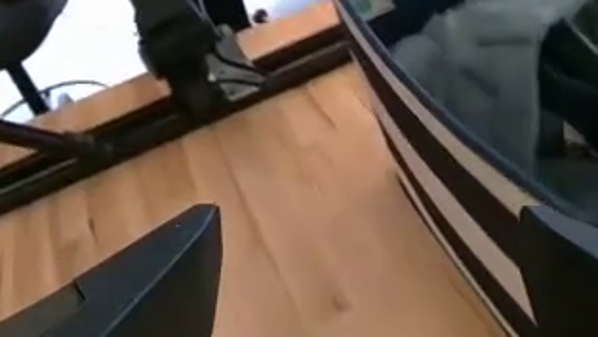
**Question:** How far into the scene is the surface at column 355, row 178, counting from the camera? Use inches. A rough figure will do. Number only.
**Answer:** 26

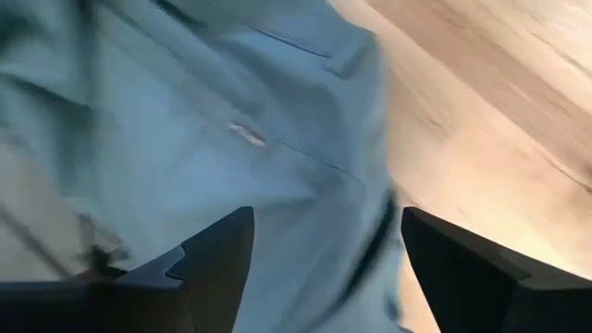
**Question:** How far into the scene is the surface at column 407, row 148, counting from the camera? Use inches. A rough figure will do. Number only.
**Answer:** 9

